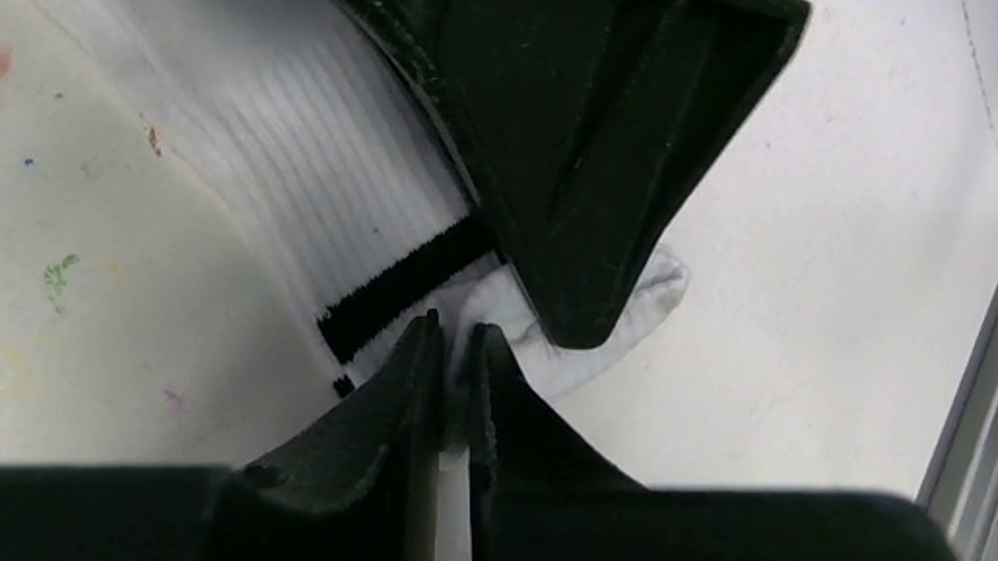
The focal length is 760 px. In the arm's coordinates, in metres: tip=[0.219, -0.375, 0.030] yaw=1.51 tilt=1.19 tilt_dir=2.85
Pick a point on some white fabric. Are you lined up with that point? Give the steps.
White fabric: at (257, 86)
Going straight down, the gripper lands at: (423, 347)
Offset right in the picture ≈ -0.040 m
Offset up in the picture ≈ 0.051 m
Picture right, in the arm's axes = (cos(yaw), sin(yaw)) = (cos(1.51), sin(1.51)) = (0.061, 0.998)
Picture up, in the arm's axes = (-sin(yaw), cos(yaw)) = (-0.998, 0.061)
Move = offset right * picture right + offset up * picture up = -0.040 * (0.061, 0.998) + 0.051 * (-0.998, 0.061) = (-0.053, -0.037) m
New position = tip + move = (0.219, -0.375) + (-0.053, -0.037) = (0.166, -0.412) m
Length of the move = sqrt((-0.053)^2 + (-0.037)^2) = 0.065 m
Lined up (within 0.02 m)? 0.065 >= 0.02, so no
